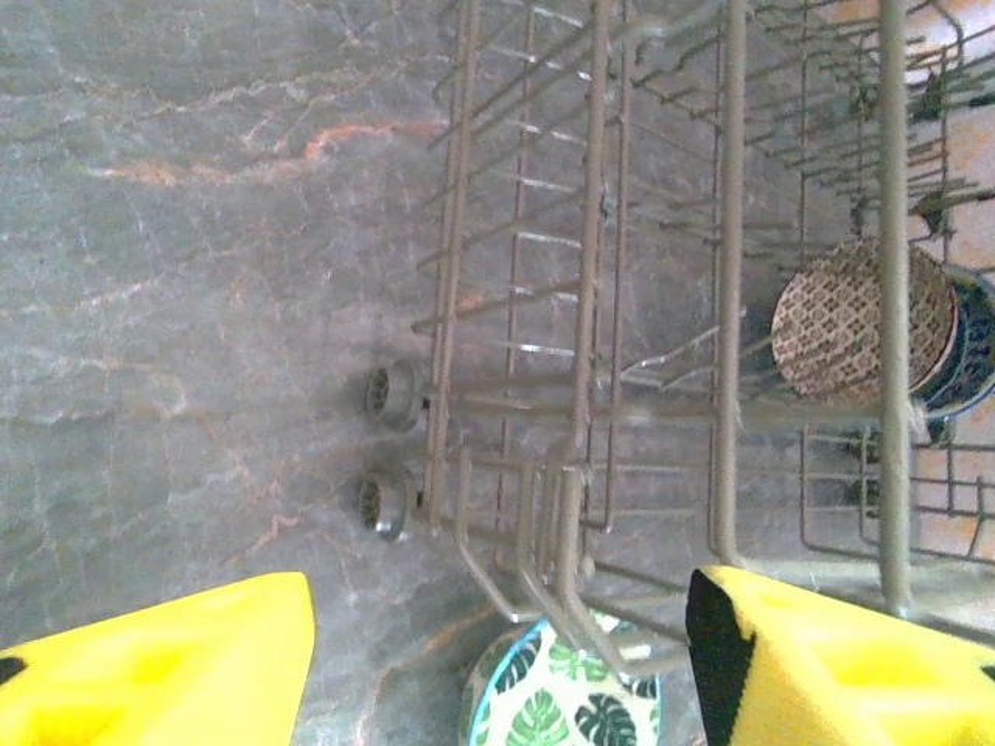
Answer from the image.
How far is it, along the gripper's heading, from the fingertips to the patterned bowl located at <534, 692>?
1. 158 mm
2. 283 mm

1.

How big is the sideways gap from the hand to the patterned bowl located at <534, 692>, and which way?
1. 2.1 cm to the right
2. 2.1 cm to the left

1.

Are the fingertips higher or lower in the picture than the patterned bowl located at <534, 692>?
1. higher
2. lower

1.

